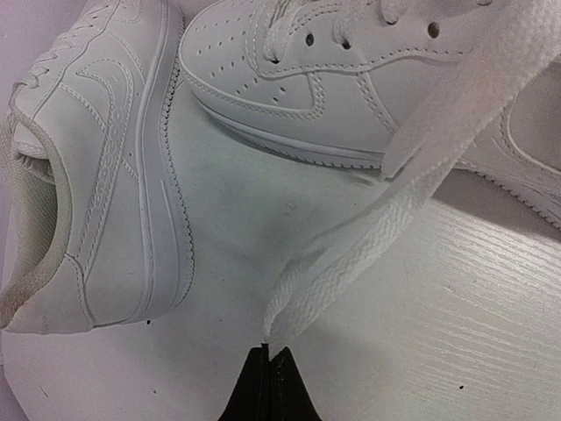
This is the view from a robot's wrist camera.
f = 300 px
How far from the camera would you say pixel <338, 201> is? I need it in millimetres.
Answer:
Approximately 147 mm.
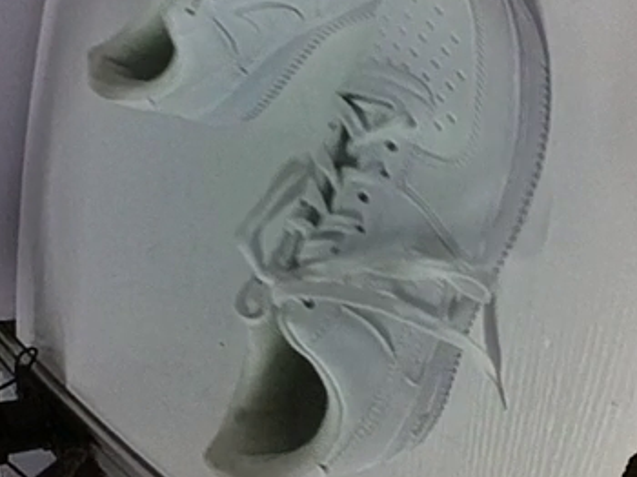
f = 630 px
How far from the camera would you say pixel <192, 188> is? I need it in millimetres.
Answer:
Approximately 493 mm.
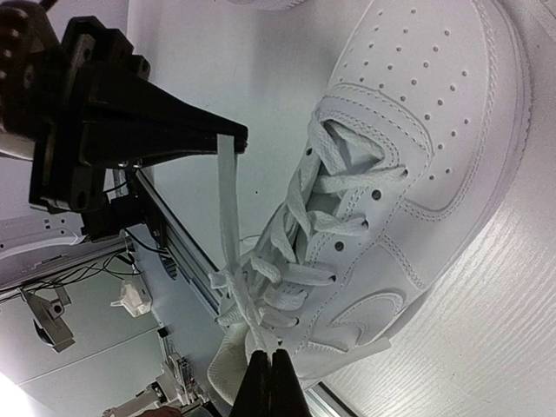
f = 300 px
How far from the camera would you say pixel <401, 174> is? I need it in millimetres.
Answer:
Approximately 100 mm.
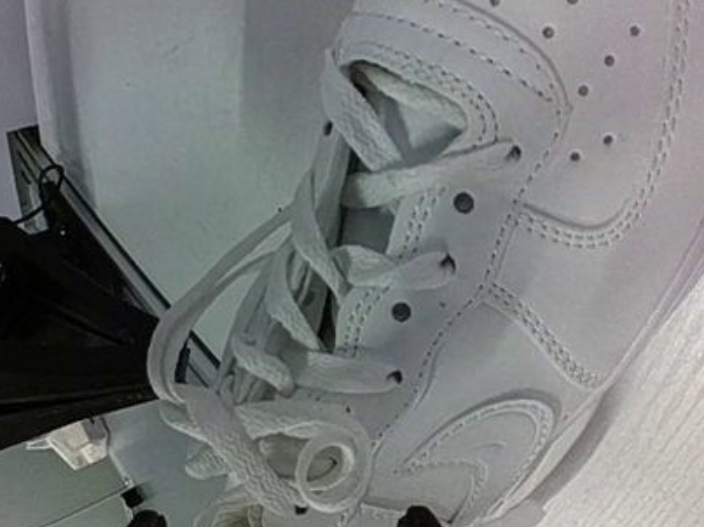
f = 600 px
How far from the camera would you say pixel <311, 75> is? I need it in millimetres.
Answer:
Approximately 237 mm.
